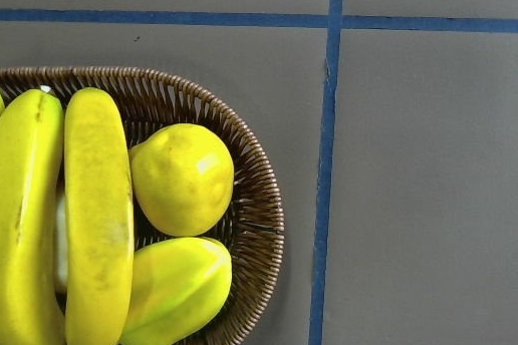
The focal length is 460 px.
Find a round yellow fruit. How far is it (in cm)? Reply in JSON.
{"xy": [182, 178], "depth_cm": 29.0}
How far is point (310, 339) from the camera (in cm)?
36.5
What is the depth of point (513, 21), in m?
0.35
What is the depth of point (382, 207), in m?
0.36
